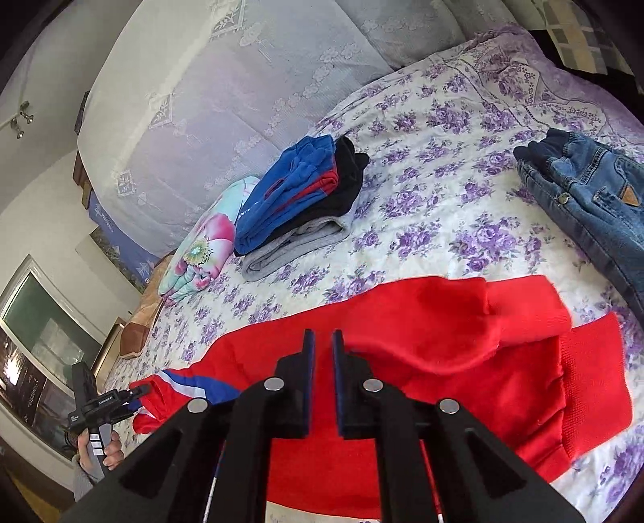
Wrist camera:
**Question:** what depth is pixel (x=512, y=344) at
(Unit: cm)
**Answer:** 11.4 cm.

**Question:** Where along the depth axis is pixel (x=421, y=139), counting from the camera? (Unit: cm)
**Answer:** 42.6 cm.

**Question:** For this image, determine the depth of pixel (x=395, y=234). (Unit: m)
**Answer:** 0.304 m.

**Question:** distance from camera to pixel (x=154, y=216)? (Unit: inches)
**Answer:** 39.6 in.

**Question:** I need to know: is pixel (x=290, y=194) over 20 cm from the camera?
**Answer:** Yes.

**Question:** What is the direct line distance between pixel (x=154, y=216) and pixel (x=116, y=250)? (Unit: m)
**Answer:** 0.842 m.

